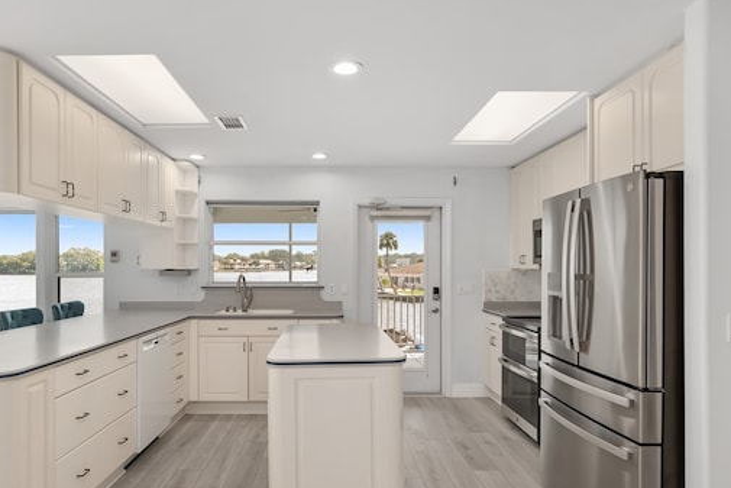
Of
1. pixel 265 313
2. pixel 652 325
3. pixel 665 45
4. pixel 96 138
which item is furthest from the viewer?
pixel 265 313

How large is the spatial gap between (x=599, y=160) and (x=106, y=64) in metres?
3.13

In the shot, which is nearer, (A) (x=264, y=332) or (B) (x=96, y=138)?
(B) (x=96, y=138)

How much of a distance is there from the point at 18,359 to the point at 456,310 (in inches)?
157

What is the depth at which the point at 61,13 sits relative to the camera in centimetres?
206

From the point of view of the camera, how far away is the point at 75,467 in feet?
7.78

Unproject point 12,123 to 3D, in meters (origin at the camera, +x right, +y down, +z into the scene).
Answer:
(-1.82, -0.62, 2.41)

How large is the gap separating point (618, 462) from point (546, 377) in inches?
26.4

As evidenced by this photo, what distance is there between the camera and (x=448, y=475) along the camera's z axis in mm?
3120

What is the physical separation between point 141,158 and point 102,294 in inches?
76.5

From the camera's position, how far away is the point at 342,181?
204 inches

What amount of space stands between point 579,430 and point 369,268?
10.2ft

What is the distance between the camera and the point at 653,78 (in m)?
2.56

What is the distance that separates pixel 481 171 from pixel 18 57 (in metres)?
4.17

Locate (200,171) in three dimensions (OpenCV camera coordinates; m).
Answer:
(-1.76, -0.77, 5.08)

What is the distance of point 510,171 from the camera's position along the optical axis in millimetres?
5302

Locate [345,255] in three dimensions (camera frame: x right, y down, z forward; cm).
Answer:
(-22, 13, 514)

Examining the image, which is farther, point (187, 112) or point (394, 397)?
point (187, 112)

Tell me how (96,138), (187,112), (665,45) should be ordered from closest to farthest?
1. (665,45)
2. (96,138)
3. (187,112)

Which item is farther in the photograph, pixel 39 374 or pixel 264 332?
pixel 264 332

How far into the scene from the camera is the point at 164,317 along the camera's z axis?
162 inches

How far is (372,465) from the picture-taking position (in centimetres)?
221

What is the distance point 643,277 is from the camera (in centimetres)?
209
